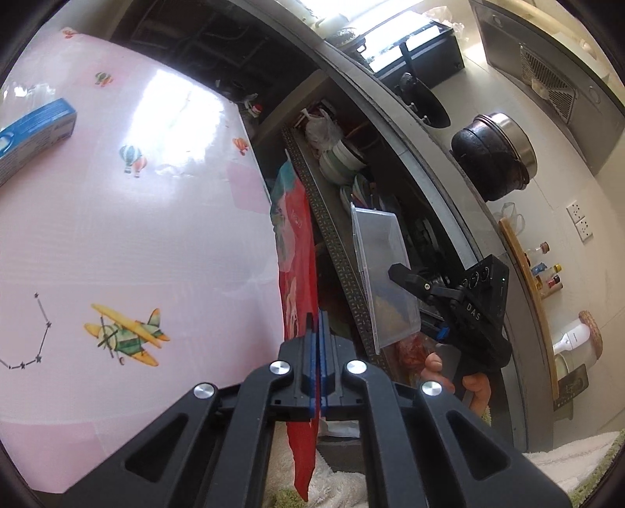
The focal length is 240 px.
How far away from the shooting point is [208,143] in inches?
12.42

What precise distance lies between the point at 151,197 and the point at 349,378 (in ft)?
0.821

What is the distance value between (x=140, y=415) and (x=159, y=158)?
0.274 metres

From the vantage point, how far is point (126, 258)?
0.532 feet

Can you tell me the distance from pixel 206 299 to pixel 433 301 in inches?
7.98

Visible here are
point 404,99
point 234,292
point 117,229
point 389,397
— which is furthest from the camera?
point 404,99

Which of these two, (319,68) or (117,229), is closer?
(117,229)

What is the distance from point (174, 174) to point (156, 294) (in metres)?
0.156

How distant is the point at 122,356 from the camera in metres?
0.125

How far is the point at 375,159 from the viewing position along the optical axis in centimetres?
122.1

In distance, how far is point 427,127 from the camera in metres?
0.511

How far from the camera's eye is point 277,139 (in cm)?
106.0

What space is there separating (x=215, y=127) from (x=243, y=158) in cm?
8.3

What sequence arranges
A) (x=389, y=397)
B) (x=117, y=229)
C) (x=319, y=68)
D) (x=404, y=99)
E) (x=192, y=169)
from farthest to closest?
(x=319, y=68)
(x=404, y=99)
(x=192, y=169)
(x=117, y=229)
(x=389, y=397)

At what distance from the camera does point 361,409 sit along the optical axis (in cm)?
6.3

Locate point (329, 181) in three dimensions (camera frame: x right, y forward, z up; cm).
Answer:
(6.7, 93.2, 32.7)

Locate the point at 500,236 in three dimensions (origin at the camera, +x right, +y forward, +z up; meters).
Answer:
(0.403, 0.397, 0.056)

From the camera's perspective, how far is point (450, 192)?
474 mm

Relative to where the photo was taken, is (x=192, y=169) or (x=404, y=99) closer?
(x=192, y=169)

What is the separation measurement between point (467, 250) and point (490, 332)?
36.2 cm

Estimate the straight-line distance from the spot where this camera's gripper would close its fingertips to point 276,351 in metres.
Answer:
0.129

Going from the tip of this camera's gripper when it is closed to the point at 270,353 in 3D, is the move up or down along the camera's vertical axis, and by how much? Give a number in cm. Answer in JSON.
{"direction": "down", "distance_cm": 5.7}

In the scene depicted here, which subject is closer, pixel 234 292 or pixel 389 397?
pixel 389 397

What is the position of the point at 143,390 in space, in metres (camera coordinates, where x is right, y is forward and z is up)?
(-0.123, 0.125, -0.093)

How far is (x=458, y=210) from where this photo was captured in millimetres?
461

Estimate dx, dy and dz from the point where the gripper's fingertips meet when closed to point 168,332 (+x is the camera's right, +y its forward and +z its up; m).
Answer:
(-0.117, 0.035, -0.022)

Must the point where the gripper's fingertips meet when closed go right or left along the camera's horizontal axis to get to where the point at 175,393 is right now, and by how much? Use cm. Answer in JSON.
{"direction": "left", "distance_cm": 10.5}
